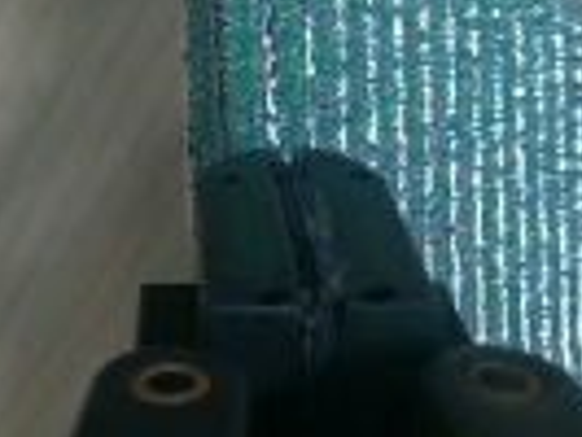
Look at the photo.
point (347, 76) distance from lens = 0.133 meters
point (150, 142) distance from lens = 0.158 meters
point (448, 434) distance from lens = 0.072 meters
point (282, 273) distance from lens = 0.085 meters
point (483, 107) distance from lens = 0.150 meters
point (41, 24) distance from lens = 0.153 meters
